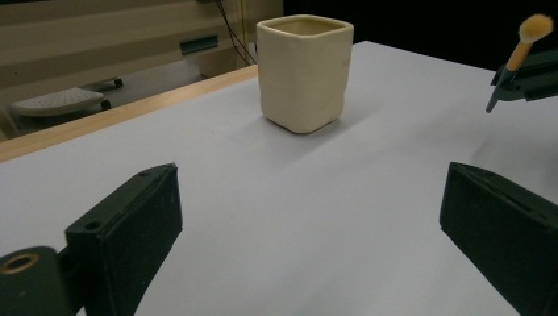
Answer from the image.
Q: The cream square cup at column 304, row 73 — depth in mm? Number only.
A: 272
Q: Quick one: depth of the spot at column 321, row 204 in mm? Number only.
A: 238
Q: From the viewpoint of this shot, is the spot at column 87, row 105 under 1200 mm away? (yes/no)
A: no
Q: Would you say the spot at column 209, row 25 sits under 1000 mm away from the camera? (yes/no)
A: no
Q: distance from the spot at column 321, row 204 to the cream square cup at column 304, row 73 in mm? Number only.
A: 125
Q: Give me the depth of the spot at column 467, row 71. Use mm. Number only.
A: 473
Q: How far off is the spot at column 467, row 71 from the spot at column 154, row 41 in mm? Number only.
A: 1287
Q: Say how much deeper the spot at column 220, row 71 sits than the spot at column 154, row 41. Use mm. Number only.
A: 337
